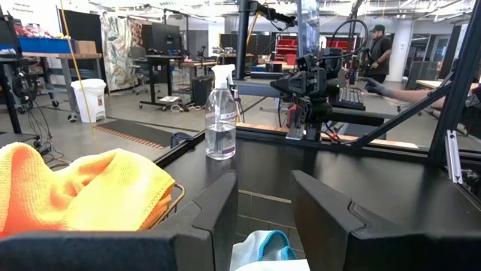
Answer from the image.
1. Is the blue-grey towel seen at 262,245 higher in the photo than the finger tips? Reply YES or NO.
NO.
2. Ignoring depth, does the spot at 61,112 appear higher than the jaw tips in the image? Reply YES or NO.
YES.
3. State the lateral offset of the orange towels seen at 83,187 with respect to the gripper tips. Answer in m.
Roughly 0.163 meters left for the orange towels seen at 83,187.
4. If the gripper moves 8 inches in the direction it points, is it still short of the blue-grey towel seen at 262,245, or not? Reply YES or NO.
NO.
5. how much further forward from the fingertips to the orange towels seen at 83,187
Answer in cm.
Estimated 10.4 centimeters.
